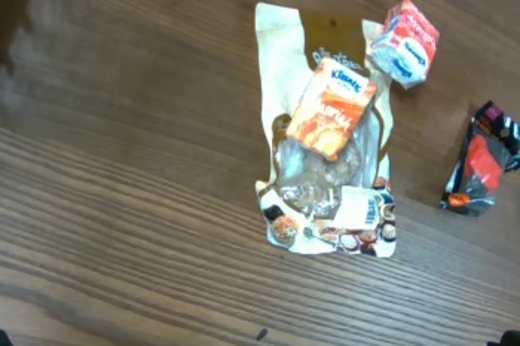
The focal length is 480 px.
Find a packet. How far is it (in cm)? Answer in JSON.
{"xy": [498, 149], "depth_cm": 50.3}
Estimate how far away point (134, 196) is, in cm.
40.5
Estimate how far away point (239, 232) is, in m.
0.435
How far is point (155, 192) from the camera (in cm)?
41.0
